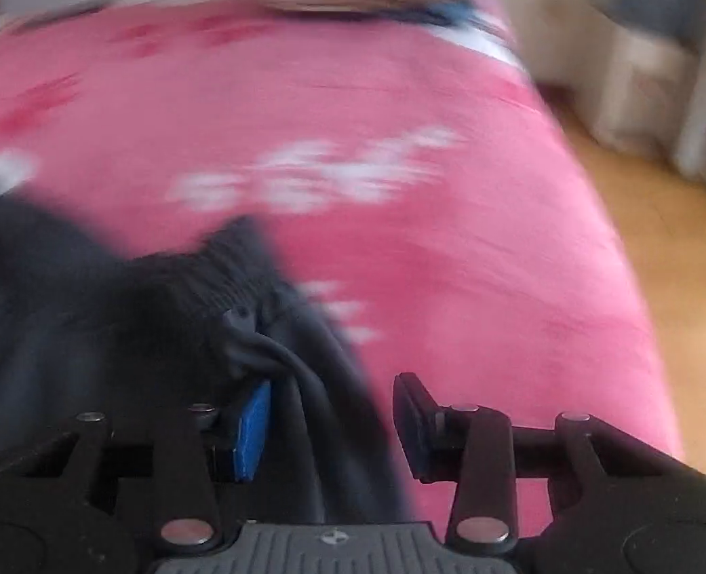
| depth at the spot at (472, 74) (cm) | 39 |
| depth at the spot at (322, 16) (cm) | 50 |
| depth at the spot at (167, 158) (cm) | 30 |
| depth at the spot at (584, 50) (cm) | 130 |
